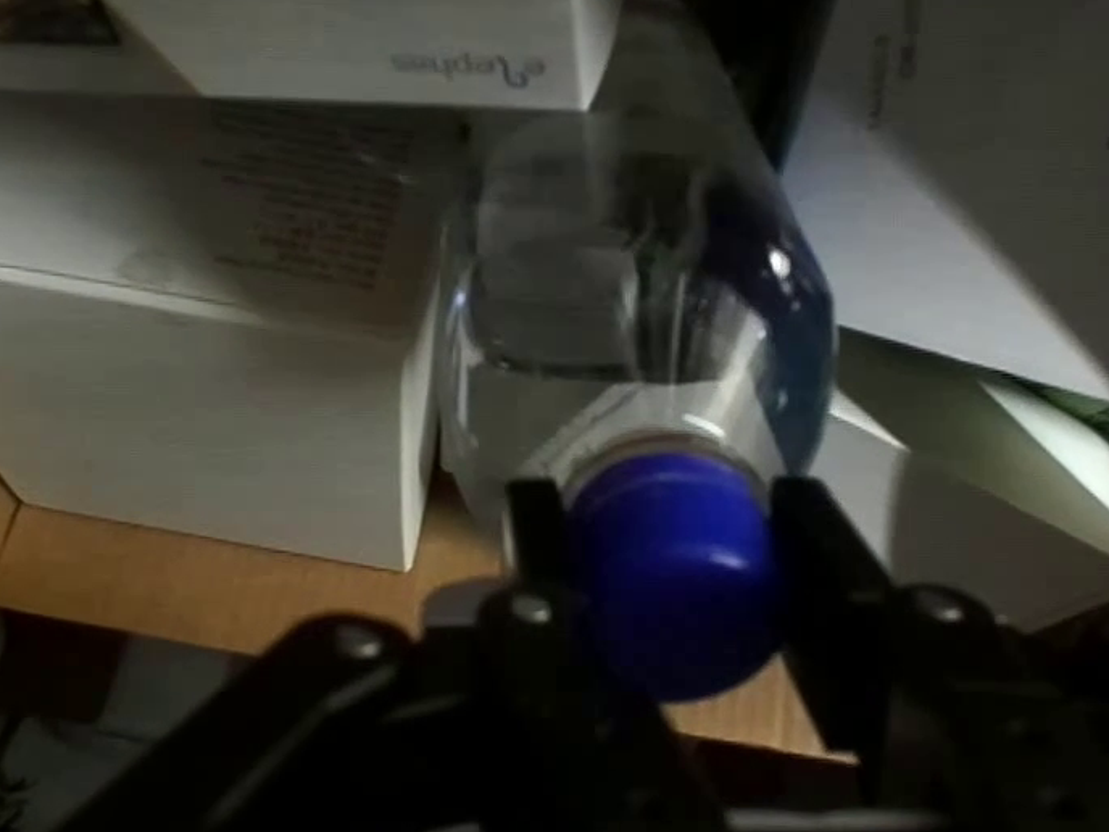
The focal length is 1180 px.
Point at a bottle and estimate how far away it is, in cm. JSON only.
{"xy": [635, 344], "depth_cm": 18.1}
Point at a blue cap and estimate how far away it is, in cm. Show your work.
Position in the image: (664, 516)
Edge pixels: (659, 454), (692, 699)
Size in pixels = sqrt((692 - 659)^2 + (699 - 454)^2) = 247 px
Physical size: about 3.2 cm
Depth = focal length * physical size / size in pixels = 1180 * 3.2 / 247 = 15.3 cm
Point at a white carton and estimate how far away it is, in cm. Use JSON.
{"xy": [141, 263], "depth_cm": 29.1}
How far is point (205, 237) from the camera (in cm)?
29.6
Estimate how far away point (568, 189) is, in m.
0.198
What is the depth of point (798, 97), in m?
0.240
